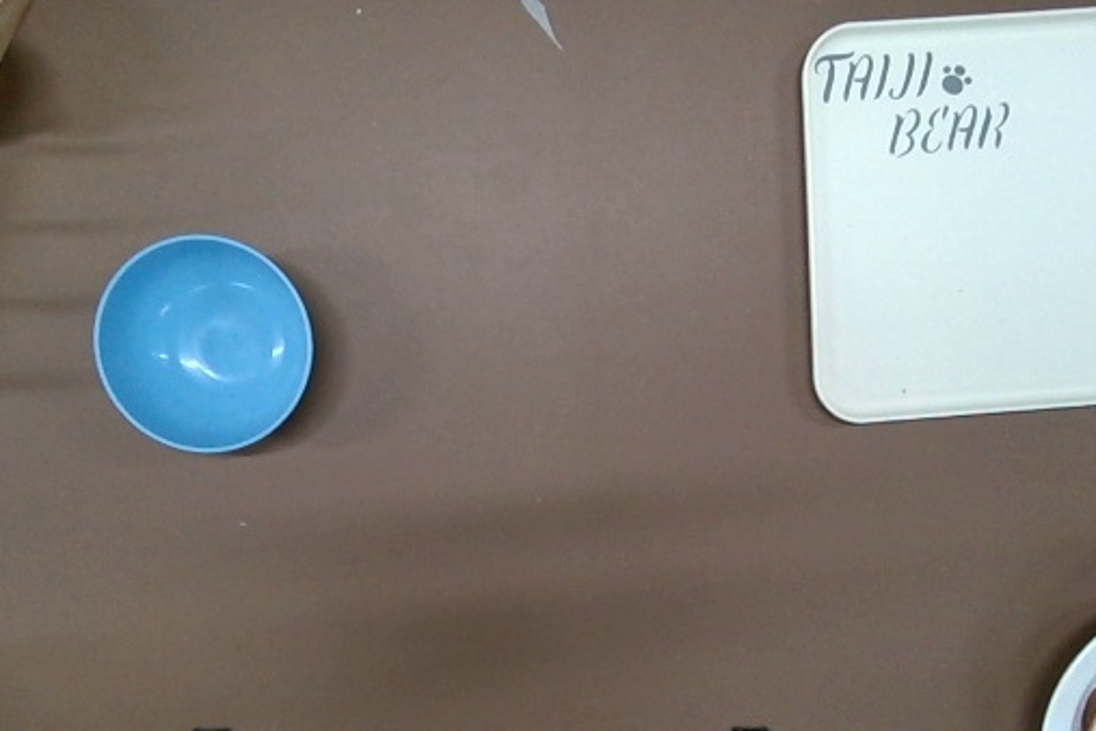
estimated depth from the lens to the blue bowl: 551 mm
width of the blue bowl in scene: 131 mm
